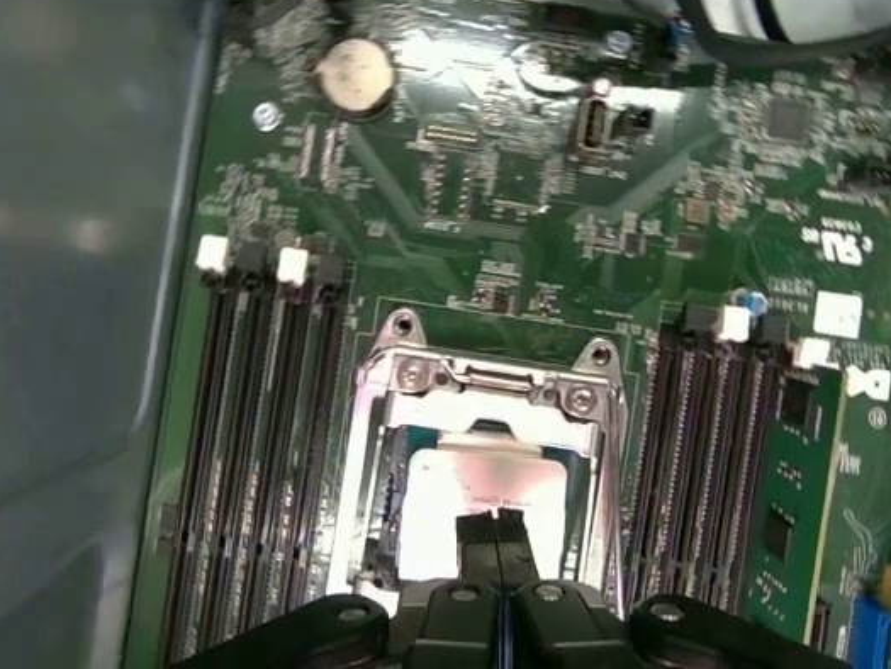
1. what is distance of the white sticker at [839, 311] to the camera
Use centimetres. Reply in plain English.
The distance between the lens and the white sticker at [839, 311] is 19.1 centimetres.
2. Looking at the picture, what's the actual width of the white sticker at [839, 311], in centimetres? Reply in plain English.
The true width of the white sticker at [839, 311] is 1.4 centimetres.
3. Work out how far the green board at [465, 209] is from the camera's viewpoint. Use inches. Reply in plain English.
The green board at [465, 209] is at a depth of 7.4 inches.
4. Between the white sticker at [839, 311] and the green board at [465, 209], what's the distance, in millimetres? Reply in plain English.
Between the white sticker at [839, 311] and the green board at [465, 209], the distance is 111 millimetres.
